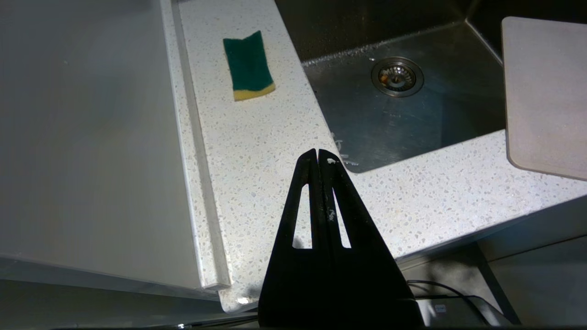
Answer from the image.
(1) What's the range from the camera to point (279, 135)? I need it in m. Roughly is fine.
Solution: 0.37 m
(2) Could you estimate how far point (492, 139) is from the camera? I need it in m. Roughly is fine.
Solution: 0.35 m
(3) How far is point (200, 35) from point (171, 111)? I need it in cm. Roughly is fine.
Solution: 19 cm
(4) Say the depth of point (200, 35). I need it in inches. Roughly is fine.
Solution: 18 in
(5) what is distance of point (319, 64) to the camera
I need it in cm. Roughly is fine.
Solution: 72 cm
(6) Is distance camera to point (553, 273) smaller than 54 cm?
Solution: no
